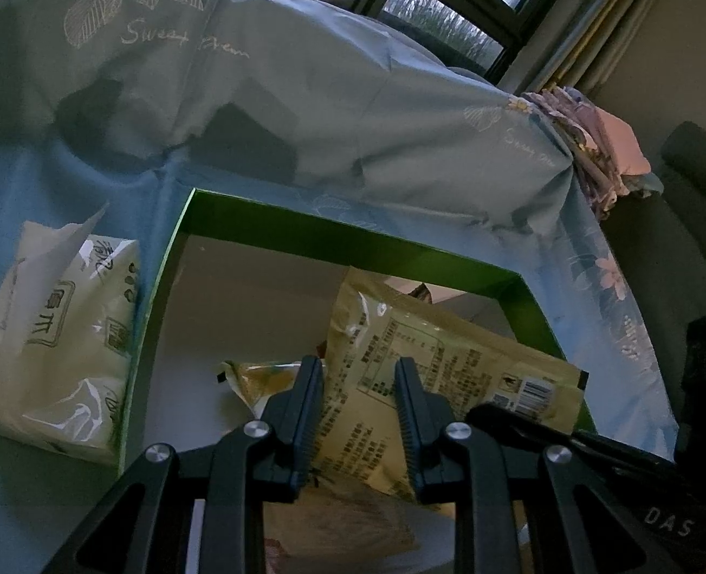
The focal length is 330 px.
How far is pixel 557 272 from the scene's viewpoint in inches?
19.34

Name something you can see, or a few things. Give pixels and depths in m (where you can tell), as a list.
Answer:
- tissue pack (54, 341)
- box wall (342, 244): 0.214 m
- blue floral cloth (38, 189)
- smaller yellow packet (259, 384): 0.155 m

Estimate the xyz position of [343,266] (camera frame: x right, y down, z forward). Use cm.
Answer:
(-0.7, -1.4, 22.7)

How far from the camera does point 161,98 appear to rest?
264mm

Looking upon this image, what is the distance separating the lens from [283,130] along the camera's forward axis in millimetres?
342

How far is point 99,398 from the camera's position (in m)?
0.105

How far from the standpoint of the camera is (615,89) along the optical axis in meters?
0.798

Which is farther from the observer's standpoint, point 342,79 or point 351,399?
point 342,79

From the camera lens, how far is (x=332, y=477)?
114mm

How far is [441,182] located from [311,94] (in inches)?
8.68

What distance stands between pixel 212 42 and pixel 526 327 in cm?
41.9

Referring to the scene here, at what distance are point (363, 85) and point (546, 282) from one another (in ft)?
1.256

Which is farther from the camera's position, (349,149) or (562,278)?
(562,278)

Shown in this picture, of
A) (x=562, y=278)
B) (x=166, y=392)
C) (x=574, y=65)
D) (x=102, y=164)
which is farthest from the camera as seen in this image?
(x=574, y=65)

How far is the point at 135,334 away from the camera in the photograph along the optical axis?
0.497 ft

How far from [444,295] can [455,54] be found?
1.240m

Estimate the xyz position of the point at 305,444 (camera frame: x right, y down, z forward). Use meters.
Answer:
(-0.013, 0.041, 0.079)

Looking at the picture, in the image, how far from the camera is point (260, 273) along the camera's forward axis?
0.198 meters
